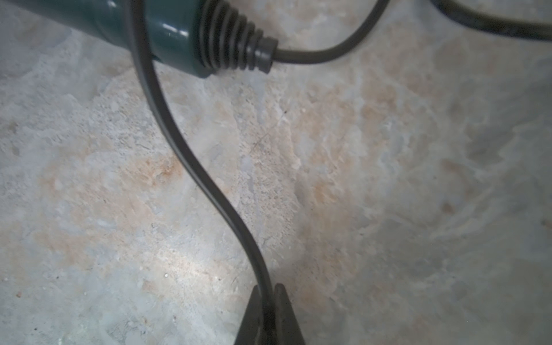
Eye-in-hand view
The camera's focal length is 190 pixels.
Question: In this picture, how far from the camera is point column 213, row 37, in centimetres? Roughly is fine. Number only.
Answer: 8

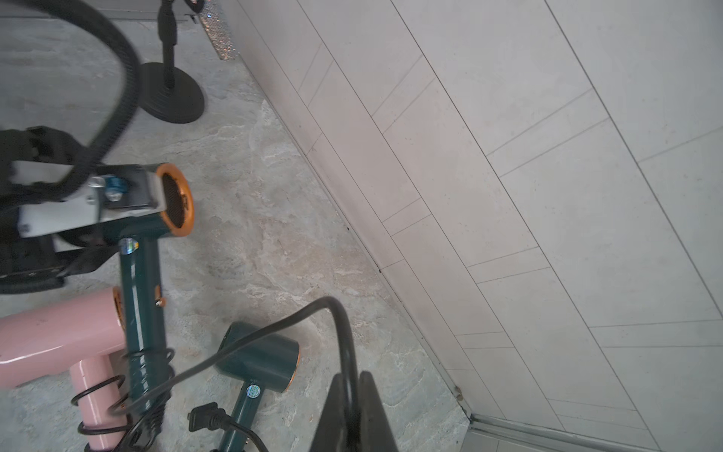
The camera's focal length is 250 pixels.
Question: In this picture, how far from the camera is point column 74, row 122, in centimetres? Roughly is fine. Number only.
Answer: 40

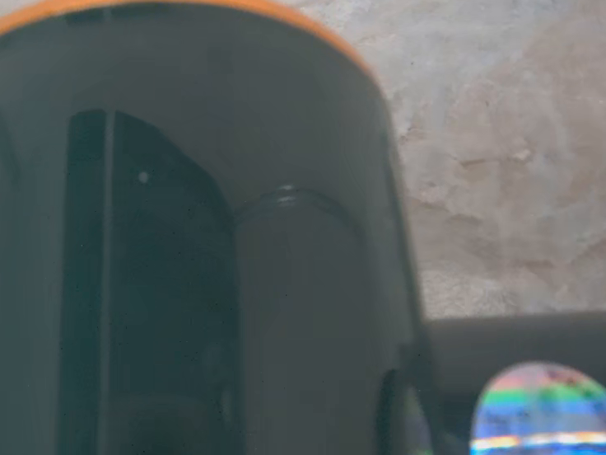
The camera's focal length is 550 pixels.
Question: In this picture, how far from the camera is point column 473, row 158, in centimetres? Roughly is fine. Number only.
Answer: 34

